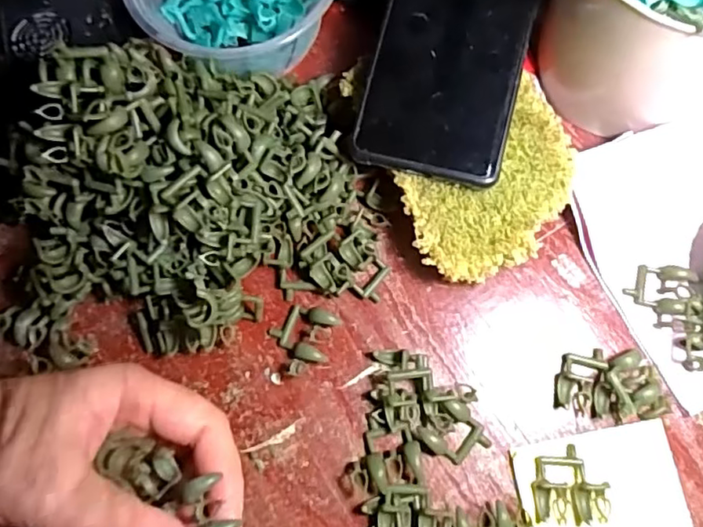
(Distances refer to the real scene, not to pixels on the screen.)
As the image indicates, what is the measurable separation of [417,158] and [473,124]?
0.033 metres

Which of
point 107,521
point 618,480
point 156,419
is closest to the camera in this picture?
point 107,521

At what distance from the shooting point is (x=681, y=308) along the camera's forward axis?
11.57 inches

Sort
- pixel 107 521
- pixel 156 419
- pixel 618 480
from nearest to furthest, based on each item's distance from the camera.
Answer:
1. pixel 107 521
2. pixel 156 419
3. pixel 618 480

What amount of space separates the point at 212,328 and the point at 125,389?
0.187 ft

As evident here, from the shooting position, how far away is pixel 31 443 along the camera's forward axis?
0.739 feet

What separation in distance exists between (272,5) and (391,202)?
133 mm

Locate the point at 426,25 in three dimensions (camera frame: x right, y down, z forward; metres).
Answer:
(0.039, -0.124, 0.285)

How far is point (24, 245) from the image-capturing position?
0.334 metres

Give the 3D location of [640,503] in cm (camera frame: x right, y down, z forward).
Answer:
(13.9, 11.3, 28.5)

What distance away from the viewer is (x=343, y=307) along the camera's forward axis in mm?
316

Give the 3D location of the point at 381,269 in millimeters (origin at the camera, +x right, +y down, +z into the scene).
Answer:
(17, 2, 315)

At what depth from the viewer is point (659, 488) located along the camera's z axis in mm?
287

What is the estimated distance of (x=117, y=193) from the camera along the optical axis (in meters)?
0.278

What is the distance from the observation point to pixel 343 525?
0.294m

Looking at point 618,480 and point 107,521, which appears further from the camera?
point 618,480

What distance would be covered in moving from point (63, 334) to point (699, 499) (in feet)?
1.064

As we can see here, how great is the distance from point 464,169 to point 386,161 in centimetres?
3.9

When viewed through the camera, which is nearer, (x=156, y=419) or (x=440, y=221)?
(x=156, y=419)

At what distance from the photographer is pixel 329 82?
13.05 inches

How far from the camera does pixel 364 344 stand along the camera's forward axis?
1.022 ft

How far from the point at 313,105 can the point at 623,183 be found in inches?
7.02

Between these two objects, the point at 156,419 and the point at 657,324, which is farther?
the point at 657,324
